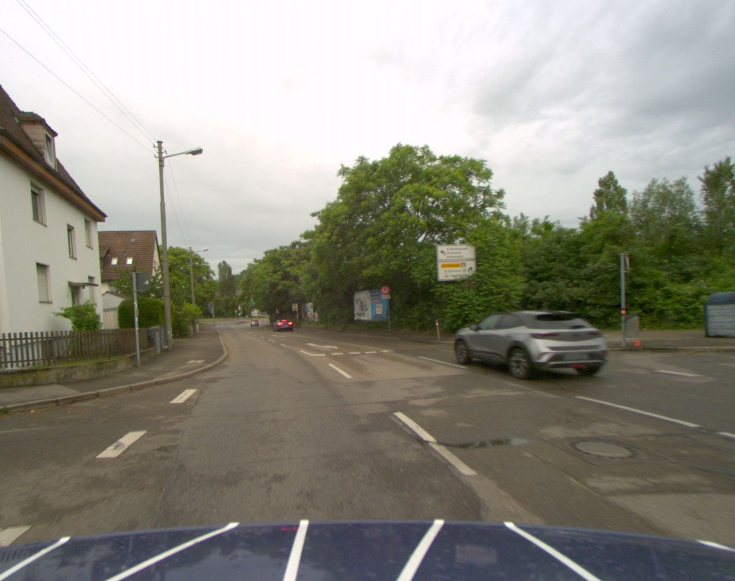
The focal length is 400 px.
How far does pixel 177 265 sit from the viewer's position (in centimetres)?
6255

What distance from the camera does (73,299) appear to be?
15.2m

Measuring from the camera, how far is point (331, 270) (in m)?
27.7

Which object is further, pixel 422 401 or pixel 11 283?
pixel 11 283

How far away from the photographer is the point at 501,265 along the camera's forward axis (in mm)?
20874

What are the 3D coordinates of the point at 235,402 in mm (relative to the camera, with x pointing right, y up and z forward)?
(-2711, -2266, 7633)

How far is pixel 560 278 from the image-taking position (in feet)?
91.0

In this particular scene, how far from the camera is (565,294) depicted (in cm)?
2550

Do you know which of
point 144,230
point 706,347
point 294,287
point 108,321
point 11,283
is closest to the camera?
point 11,283

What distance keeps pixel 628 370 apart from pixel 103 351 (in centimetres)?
1137

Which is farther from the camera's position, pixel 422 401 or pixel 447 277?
pixel 447 277

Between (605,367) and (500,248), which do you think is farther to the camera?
(500,248)

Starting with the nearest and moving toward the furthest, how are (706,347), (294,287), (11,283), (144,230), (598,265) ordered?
(11,283) → (706,347) → (598,265) → (144,230) → (294,287)

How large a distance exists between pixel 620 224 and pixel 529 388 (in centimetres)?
2165

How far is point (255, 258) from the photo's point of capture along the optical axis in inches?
2888

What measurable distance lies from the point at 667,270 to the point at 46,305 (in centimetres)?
2980

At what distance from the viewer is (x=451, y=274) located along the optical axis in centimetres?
2152

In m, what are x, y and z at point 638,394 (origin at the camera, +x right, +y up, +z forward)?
(4.90, -1.97, 8.18)

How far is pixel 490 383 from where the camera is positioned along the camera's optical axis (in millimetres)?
9300

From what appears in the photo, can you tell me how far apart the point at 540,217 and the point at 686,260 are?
1312cm

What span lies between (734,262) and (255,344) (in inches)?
1091

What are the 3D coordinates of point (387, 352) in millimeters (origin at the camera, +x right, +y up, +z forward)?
(645, -2553, 16304)

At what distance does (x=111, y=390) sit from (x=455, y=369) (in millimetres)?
8726
